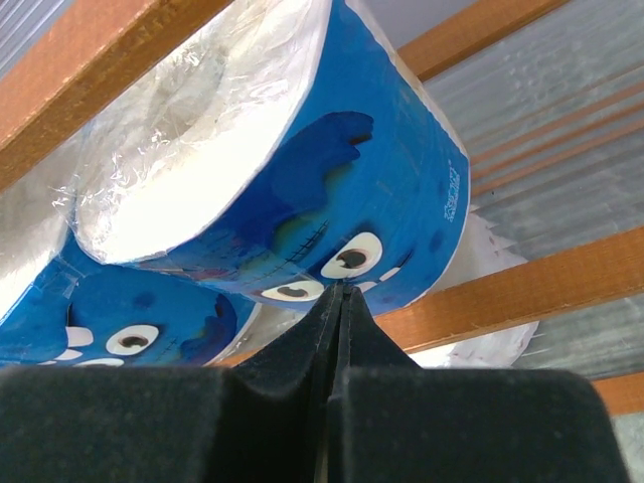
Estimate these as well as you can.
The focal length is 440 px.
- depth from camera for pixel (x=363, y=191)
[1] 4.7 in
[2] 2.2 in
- [1] 4.7 in
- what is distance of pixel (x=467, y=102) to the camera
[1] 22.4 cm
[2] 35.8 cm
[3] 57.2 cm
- [2] 35.8 cm
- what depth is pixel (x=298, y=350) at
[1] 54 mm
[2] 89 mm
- [2] 89 mm
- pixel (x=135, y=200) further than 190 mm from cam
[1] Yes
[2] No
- [2] No
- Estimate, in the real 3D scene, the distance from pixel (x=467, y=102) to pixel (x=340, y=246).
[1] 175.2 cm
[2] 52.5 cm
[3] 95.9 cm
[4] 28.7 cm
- [4] 28.7 cm
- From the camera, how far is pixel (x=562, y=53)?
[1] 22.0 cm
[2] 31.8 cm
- [2] 31.8 cm
